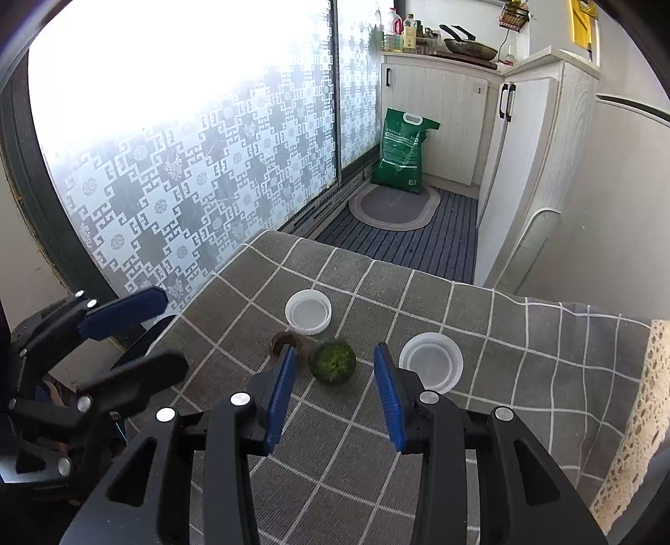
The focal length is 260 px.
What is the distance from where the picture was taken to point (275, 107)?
55.3 centimetres

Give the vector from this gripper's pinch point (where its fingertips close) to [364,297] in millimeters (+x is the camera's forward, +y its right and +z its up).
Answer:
(48, 20, 26)

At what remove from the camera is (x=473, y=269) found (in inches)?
32.72

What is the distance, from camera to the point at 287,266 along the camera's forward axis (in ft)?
0.655

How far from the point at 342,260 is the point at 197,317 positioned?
0.115m

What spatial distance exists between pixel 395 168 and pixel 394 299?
3.852ft

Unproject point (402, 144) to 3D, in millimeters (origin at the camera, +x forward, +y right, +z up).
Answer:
(1104, 336, 681)

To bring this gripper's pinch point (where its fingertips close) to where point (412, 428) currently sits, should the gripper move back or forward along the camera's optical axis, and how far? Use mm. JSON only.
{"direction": "back", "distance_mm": 61}

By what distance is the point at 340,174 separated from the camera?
3.310 feet

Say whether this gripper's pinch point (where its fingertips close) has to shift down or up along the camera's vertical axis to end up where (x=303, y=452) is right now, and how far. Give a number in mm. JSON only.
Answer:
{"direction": "down", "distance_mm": 55}

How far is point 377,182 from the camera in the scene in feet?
4.155

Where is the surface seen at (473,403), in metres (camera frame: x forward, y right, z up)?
(0.130, 0.087, -0.075)

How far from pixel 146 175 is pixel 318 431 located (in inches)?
18.64

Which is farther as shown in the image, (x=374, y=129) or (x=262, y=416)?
(x=374, y=129)

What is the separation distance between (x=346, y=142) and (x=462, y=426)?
1.177 meters

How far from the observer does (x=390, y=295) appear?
0.577ft

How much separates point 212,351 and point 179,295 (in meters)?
0.452

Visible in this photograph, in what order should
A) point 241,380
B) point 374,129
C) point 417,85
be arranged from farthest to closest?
point 374,129 > point 417,85 > point 241,380

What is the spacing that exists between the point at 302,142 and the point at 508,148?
0.633m

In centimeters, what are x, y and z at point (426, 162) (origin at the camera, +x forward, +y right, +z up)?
(120.3, 49.4, 64.0)

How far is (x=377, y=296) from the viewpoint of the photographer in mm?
177

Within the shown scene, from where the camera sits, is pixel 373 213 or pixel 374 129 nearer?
pixel 373 213

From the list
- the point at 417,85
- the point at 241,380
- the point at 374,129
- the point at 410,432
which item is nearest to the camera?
the point at 410,432

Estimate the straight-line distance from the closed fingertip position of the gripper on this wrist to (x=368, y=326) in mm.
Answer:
47

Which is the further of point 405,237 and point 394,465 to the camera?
point 405,237

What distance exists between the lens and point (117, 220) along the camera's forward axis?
0.313 m

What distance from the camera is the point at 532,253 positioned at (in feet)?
1.325
